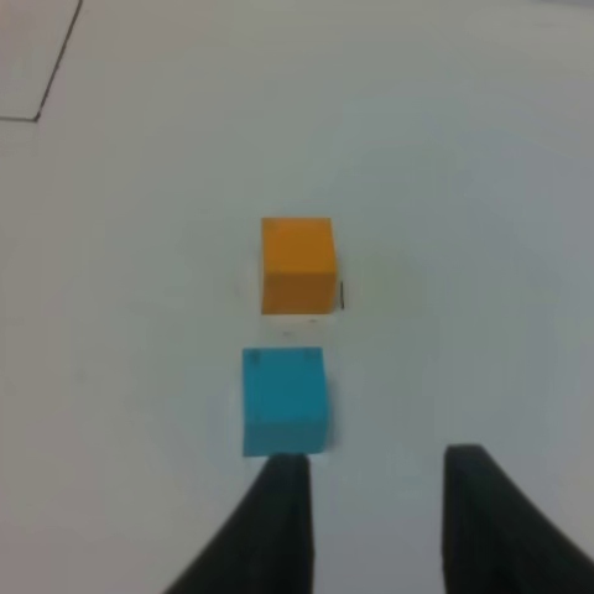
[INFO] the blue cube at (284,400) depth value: 0.363 m
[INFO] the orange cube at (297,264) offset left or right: 0.020 m to the left
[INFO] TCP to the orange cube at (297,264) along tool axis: 0.287 m
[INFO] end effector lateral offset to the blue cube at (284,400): 0.025 m to the left
